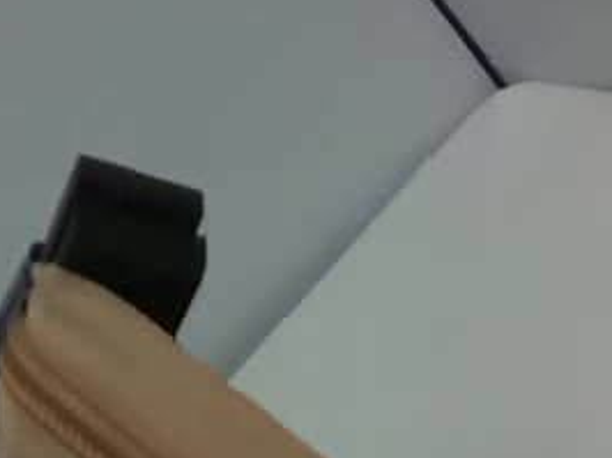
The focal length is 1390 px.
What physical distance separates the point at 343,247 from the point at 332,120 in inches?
2.82

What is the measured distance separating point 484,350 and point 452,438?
0.155 feet

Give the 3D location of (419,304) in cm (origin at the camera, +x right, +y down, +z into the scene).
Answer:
(5.4, 3.7, 67.8)

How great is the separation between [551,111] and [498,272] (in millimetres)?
109

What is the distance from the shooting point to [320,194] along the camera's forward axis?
30.23 inches

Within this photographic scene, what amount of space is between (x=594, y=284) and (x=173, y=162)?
0.762ft

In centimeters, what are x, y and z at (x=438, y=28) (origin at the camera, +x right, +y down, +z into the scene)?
(7.0, -10.8, 77.1)

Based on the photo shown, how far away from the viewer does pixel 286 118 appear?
2.455 feet

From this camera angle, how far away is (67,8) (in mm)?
685

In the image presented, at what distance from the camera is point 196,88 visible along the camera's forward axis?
28.50 inches

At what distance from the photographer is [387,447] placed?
619 mm

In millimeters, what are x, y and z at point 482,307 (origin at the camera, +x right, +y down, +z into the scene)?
(79, 36, 646)

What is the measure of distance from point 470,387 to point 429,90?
222 mm

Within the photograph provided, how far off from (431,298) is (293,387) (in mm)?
83

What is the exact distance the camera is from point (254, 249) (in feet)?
2.49

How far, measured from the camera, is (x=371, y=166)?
2.544 feet

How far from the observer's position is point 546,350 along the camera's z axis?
596 mm

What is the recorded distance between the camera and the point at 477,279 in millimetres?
663
